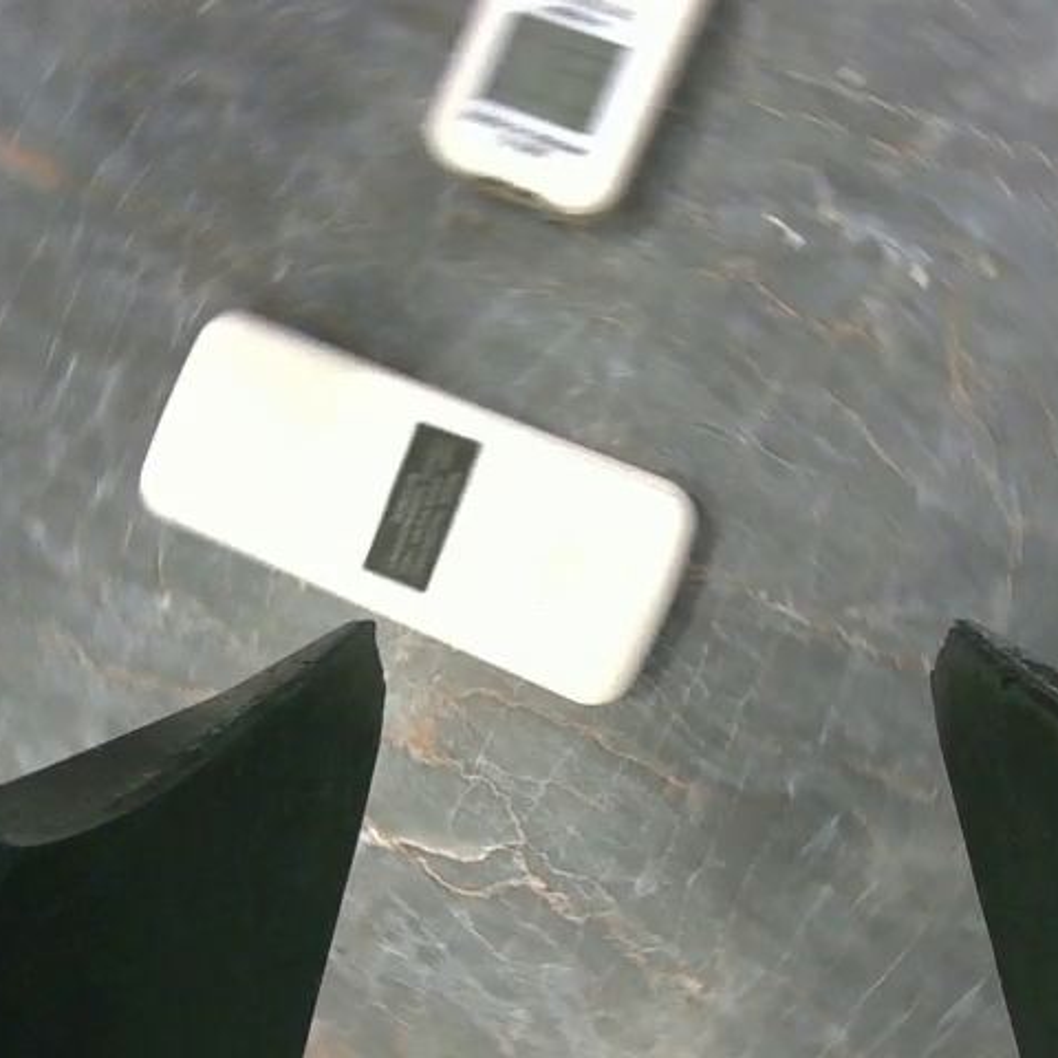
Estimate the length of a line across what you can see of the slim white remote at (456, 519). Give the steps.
Real size ≈ 13.2 cm
Opposite edges: (173, 396), (666, 611)
Size in pixels = √((666 - 173)² + (611 - 396)²) = 538 px
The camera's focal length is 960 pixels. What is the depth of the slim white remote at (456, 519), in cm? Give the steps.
Depth = focal length × real size / size in pixels = 960 × 13.2 / 538 = 23.6 cm
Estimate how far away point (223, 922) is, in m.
0.10
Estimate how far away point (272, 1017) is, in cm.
10.6
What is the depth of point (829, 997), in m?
0.22
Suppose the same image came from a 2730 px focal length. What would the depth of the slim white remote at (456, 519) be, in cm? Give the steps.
Depth = focal length × real size / size in pixels = 2730 × 13.2 / 538 = 67.0 cm
